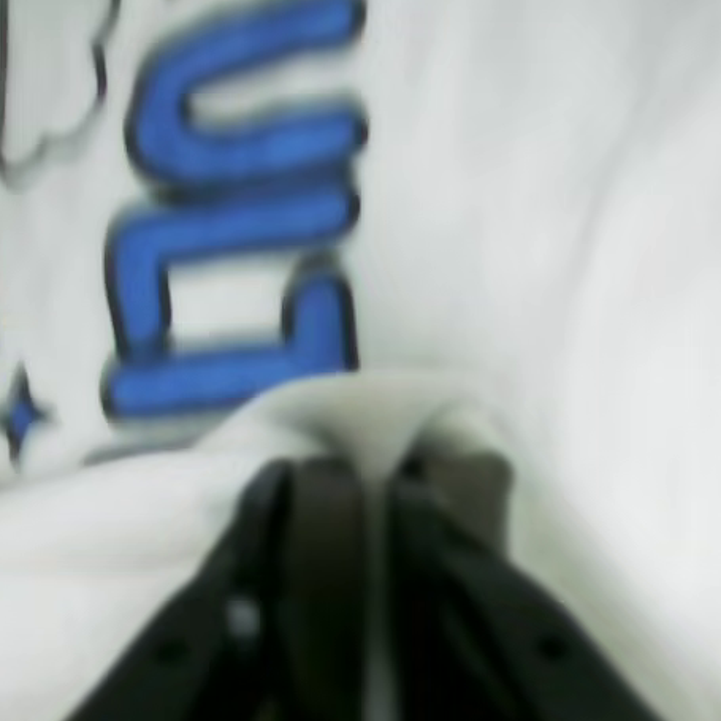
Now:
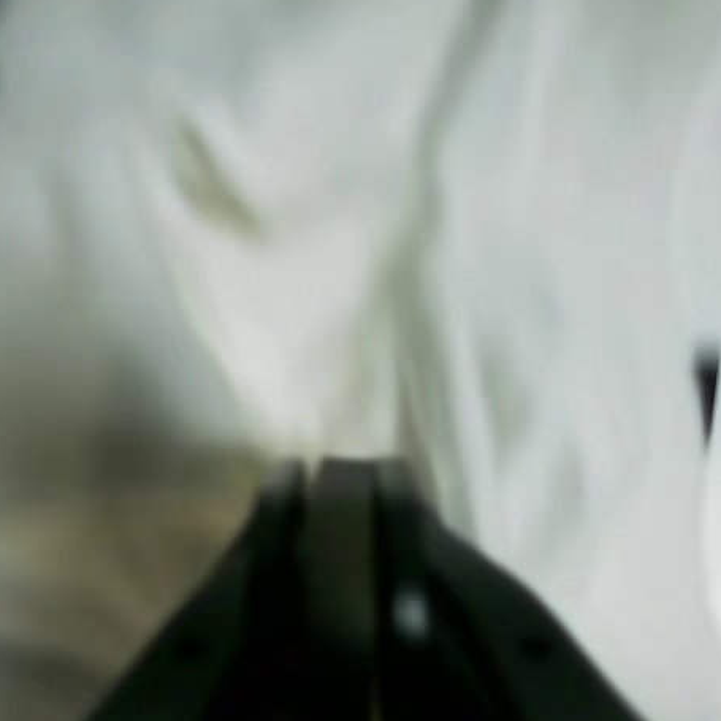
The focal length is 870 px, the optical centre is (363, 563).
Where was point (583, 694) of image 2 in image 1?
on the gripper
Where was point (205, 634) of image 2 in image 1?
on the gripper
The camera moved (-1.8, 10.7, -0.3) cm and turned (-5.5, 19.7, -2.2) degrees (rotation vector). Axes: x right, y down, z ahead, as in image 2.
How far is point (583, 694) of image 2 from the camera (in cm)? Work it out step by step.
In image 1: it moves with the camera, so can't triangulate
Estimated depth ≈ 7.8 cm
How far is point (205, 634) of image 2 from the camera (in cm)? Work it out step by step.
In image 1: it moves with the camera, so can't triangulate
Estimated depth ≈ 8.7 cm
